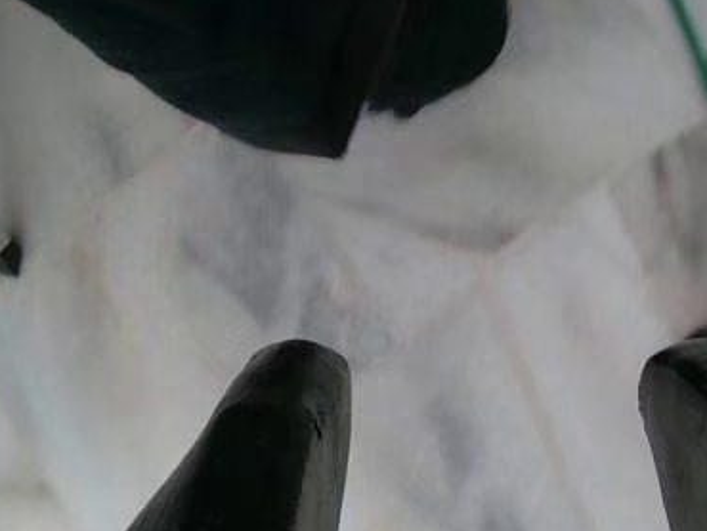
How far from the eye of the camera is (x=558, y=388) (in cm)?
59.6

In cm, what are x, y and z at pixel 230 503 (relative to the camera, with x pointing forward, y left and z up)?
(6.4, 1.0, -2.0)

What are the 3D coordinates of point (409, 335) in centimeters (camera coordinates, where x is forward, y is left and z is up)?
(64.0, -4.7, -5.8)

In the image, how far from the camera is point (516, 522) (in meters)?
0.598

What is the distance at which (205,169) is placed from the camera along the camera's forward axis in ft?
2.334

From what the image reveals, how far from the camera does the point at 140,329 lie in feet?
2.355

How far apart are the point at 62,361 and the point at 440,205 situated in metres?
0.379

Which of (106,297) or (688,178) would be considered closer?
(688,178)

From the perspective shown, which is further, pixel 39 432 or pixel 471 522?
pixel 39 432

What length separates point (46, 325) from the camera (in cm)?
75.3

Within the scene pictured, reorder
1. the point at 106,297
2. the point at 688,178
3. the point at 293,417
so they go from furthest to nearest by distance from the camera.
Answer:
the point at 106,297, the point at 688,178, the point at 293,417

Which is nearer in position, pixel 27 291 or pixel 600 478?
pixel 600 478

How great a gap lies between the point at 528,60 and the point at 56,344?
49.2 centimetres

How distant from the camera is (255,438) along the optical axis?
0.236ft

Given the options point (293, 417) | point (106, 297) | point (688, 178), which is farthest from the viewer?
point (106, 297)

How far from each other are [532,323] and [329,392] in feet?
1.775

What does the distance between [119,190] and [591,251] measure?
16.65 inches

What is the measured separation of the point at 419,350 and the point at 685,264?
0.220m

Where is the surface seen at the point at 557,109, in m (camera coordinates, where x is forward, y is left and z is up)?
(0.617, -0.163, 0.124)

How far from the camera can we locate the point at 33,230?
0.765 meters

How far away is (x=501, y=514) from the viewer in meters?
0.603

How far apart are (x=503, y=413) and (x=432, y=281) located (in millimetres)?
122

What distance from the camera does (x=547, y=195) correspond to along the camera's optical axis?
0.613m
